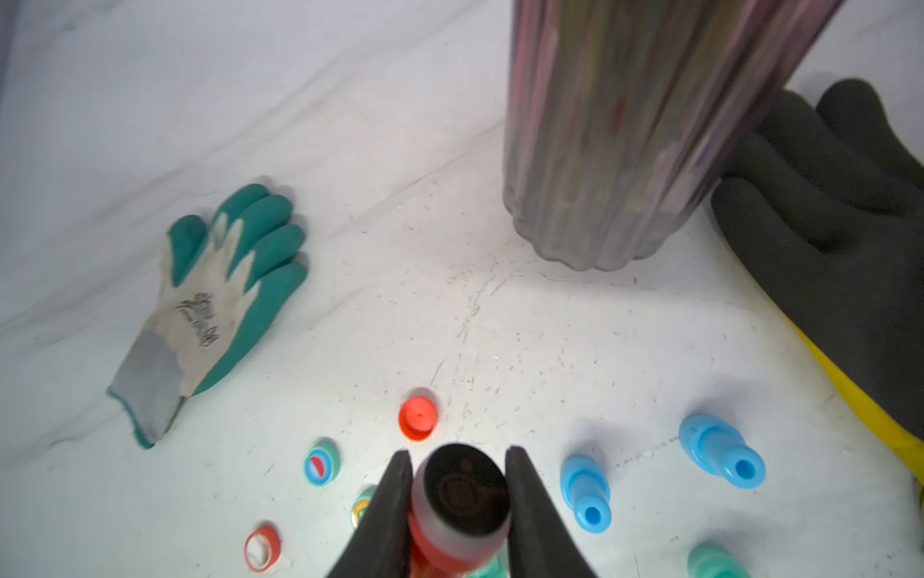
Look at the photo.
Stitching this image onto the left end of a panorama, would the ribbed vase sit nearer the stitch line than the far edge?
Yes.
If the black glove were dragged vertically to the bottom of the photo, would the bottom-right quarter contain it?
Yes.
If the picture were rotated 90 degrees to the right, would the black glove sit below or above the red stamp?
Below.
Where, right or left, would the ribbed vase be in a left-right mirrored copy of the picture?
Left.
Suppose the loose red cap at (417, 418) and the red stamp were shifted, keeping their distances from the camera, so it looked straight through both. Which would be in front, the red stamp or the loose red cap at (417, 418)?
The red stamp.
